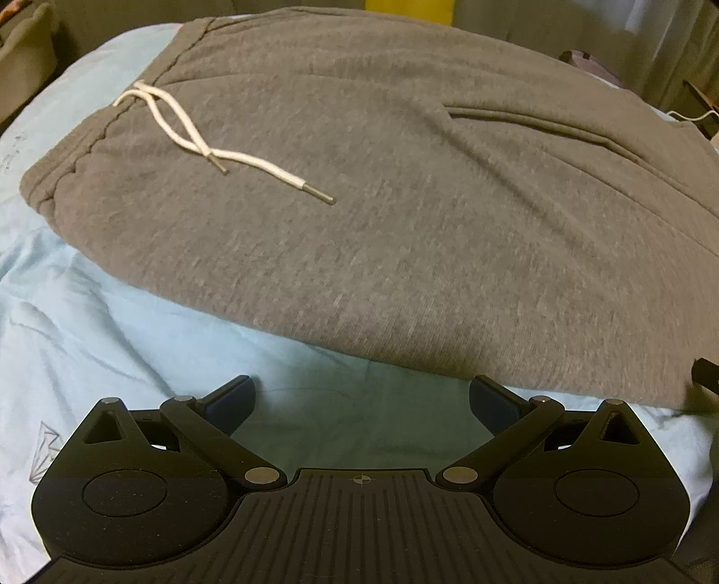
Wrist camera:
<question>What's the additional depth of pixel (356, 71) compared with pixel (198, 230)?</question>
<answer>4.6 cm</answer>
<question>Looking at this photo, what's the depth of pixel (206, 228)?</question>
<answer>16.4 cm</answer>
<question>I want to know how far pixel (108, 172) is from the camera.</question>
<answer>17.3 cm</answer>
